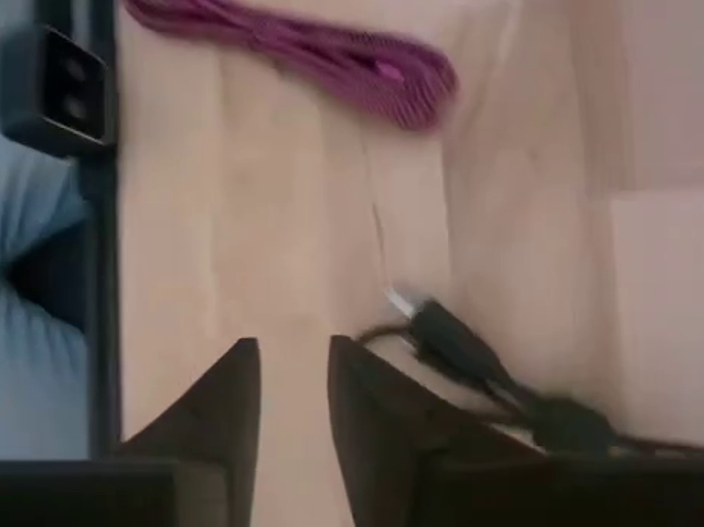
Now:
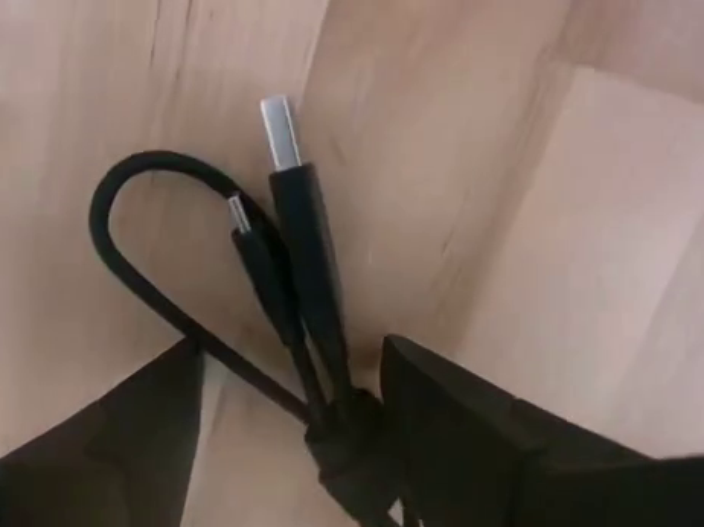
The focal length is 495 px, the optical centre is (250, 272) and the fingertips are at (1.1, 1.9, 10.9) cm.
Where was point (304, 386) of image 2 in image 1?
[503, 409]
